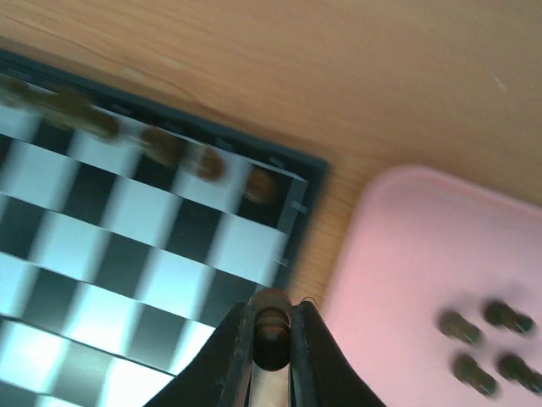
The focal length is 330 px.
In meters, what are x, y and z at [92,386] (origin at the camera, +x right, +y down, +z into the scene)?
(-0.099, 0.101, 0.181)

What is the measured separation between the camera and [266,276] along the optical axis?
184 millimetres

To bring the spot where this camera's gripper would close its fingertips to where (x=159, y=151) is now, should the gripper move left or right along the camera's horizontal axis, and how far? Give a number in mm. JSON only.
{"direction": "left", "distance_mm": 59}

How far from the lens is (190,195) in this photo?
0.186 meters

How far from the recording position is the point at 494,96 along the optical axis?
0.679 ft

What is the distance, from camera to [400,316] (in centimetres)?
19.8

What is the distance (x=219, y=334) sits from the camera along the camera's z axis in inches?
2.70

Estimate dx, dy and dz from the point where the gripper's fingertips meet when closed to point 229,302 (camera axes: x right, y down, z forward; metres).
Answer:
(-0.024, 0.021, 0.088)

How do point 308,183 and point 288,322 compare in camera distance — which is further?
point 308,183

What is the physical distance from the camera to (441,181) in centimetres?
19.4

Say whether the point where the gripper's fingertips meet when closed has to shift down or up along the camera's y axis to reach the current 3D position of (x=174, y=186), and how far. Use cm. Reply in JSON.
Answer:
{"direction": "up", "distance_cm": 4.3}

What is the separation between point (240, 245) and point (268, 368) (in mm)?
103

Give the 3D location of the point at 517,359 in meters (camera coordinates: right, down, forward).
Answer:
(0.142, 0.090, 0.190)

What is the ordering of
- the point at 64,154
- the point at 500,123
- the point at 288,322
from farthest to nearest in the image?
the point at 500,123, the point at 64,154, the point at 288,322

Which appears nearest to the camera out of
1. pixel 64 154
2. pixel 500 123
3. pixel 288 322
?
pixel 288 322

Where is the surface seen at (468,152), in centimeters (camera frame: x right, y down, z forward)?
(12.3, -3.2, 20.5)

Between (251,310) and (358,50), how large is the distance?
18.6 cm

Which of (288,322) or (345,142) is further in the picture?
(345,142)

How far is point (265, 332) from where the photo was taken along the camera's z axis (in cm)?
8.8

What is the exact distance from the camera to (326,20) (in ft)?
0.683

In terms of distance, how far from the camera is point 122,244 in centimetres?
18.4

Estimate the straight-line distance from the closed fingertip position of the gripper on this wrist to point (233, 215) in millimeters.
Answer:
97

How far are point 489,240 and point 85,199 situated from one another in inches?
9.41

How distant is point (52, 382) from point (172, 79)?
0.614ft

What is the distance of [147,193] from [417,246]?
162mm

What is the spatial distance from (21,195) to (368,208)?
200 millimetres
